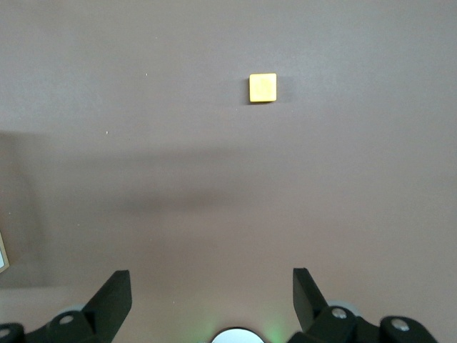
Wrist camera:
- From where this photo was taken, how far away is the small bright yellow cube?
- 54.0cm
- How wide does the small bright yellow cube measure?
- 5.2cm
